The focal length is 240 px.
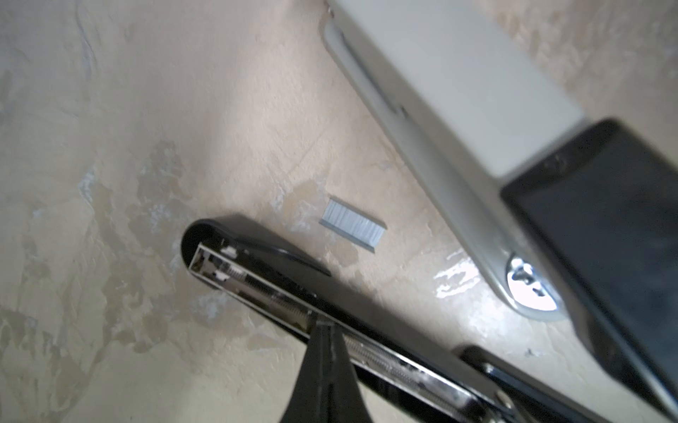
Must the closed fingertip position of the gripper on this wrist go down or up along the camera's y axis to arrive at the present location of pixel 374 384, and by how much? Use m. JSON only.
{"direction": "down", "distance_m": 0.019}

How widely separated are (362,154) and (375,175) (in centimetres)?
1.1

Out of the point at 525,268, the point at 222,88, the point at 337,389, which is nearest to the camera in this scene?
the point at 337,389

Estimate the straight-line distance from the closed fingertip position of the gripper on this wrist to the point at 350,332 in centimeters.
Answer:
1.1

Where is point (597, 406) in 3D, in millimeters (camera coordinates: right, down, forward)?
(122, 85, 107)

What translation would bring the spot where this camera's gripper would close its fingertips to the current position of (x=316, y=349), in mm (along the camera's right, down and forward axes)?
(-2, -6, -16)

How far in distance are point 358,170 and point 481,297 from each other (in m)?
0.080

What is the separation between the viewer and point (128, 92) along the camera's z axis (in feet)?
0.425

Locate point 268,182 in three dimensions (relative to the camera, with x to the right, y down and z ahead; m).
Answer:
(-0.029, -0.011, 0.121)

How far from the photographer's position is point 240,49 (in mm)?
116

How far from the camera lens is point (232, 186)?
125 mm

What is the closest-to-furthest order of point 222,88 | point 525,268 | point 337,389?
point 337,389
point 525,268
point 222,88

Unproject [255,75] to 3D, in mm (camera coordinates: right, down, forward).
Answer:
(-34, -59, 116)

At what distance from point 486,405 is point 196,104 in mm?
180

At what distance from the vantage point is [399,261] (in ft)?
0.375

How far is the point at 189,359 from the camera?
0.474ft

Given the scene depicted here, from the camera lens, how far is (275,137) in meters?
0.118

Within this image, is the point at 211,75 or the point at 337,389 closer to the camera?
the point at 337,389

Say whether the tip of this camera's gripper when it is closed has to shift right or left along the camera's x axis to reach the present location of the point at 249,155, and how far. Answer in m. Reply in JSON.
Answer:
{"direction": "left", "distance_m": 0.038}

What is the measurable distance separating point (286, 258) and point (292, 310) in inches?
0.90

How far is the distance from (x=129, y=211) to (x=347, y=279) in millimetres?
132

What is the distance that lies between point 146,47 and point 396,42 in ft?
0.437

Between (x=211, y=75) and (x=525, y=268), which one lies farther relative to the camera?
(x=211, y=75)

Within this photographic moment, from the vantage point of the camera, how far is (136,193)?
0.448 ft

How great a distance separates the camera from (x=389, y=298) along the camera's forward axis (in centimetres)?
11.8

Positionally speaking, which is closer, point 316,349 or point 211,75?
point 316,349

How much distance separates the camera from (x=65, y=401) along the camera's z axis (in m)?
0.170
